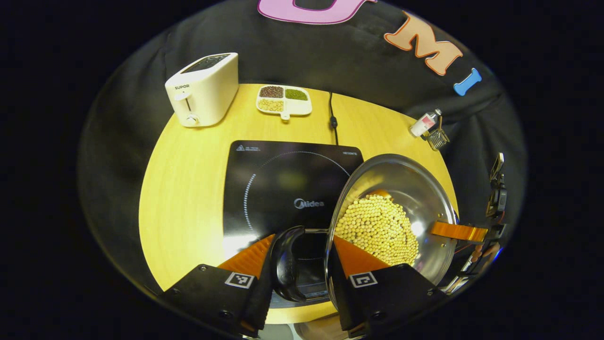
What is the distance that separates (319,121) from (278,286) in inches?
15.52

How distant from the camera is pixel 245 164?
0.729 ft

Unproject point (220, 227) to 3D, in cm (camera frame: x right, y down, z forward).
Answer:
(-13.6, 10.0, 20.7)

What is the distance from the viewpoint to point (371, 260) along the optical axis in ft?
0.270

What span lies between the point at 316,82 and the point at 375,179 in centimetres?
41.6

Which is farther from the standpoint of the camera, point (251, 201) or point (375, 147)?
point (375, 147)

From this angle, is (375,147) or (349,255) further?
(375,147)

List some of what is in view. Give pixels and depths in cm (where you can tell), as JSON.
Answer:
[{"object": "wire holder", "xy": [439, 138]}, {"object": "round wooden table", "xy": [188, 189], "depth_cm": 22.0}, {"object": "steel pot", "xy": [401, 189], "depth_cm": 21.0}, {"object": "pink-labelled bottle", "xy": [423, 123], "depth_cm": 41.9}, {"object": "white toaster", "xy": [203, 89], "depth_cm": 19.0}, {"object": "black induction cooktop", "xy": [283, 184], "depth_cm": 22.4}]

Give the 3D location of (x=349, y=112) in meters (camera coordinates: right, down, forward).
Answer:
(0.149, -0.221, 0.432)

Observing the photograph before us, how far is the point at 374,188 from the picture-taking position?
21.0 centimetres

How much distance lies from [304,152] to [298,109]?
183mm

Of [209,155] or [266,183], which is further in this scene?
[209,155]

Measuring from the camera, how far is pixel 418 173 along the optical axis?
0.595 ft

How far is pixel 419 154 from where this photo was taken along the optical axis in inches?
18.17

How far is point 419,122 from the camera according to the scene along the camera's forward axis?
0.436 meters

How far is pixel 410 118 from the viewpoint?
57.4 cm

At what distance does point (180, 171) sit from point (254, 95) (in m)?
0.304

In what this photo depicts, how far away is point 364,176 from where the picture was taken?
0.172 m
